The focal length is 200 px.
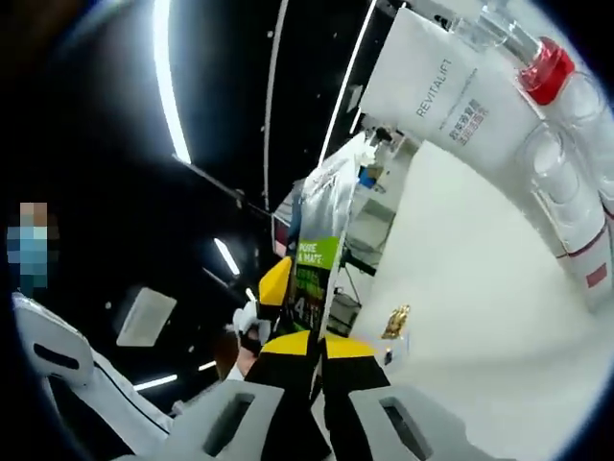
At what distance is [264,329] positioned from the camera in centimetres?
19.2

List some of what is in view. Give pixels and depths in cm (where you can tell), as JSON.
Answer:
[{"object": "silver pouch", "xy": [321, 240]}, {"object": "white table", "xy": [460, 288], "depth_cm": 20.1}]

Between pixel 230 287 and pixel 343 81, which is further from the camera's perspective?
pixel 343 81

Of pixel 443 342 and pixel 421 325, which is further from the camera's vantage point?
pixel 421 325

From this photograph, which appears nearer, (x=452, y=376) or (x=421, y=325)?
(x=452, y=376)

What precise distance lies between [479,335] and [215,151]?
3.20 m

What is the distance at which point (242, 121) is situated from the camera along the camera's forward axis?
2493mm

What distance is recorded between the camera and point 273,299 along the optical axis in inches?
6.81

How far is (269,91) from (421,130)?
329.9cm

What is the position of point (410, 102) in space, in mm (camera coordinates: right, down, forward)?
(40, -60, 67)

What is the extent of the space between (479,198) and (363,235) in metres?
3.58

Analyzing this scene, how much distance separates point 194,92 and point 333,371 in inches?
106.13

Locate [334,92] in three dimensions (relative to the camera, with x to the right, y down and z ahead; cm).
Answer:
(33.9, -336.3, 375.1)

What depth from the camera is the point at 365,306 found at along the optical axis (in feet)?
1.76

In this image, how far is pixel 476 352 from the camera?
0.402ft

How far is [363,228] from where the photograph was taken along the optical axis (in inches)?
148.76

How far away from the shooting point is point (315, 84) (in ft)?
10.32

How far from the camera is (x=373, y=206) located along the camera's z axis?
3.68m
